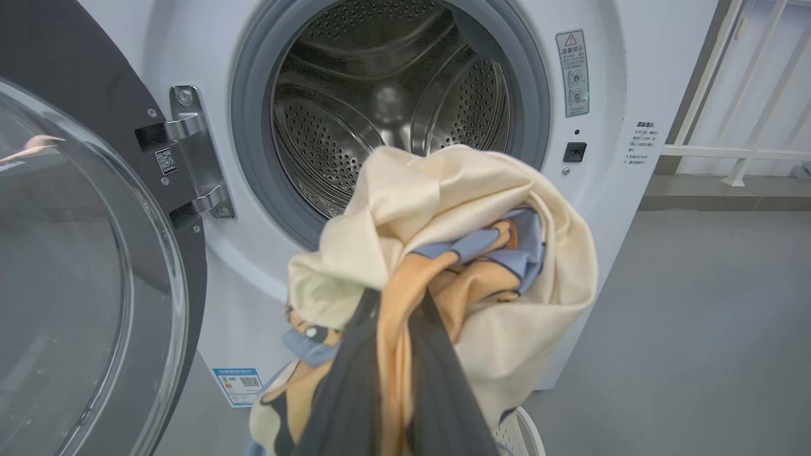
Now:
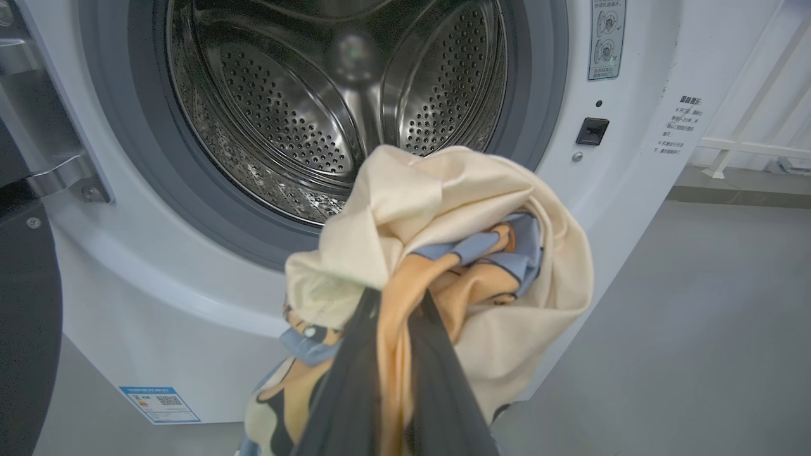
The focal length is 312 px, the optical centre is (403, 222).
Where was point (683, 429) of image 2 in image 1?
[706, 418]
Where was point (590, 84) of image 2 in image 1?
[568, 119]
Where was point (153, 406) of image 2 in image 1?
[236, 387]
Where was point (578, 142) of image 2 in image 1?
[564, 160]
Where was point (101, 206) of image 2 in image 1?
[227, 221]
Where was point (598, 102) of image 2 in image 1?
[576, 131]
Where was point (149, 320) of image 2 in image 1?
[249, 308]
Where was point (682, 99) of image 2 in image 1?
[638, 124]
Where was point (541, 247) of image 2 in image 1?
moved
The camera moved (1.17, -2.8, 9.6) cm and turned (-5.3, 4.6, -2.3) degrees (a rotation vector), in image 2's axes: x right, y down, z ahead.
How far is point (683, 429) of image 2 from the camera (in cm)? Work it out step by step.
Same point in image 1: (706, 418)
Lens distortion: too large to triangulate
Depth by eye ≈ 48.1 cm
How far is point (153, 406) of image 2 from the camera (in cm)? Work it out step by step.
Same point in image 1: (236, 387)
Lens distortion: too large to triangulate
Depth by eye ≈ 37.7 cm
